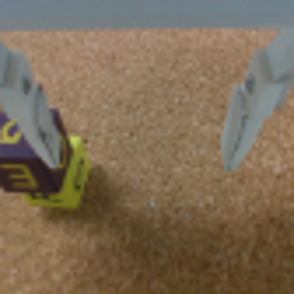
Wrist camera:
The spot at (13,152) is 7 cm above the work surface.
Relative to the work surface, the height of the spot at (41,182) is 5 cm.
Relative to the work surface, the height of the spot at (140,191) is 0 cm.
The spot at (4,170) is 6 cm above the work surface.
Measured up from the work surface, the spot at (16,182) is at 5 cm.
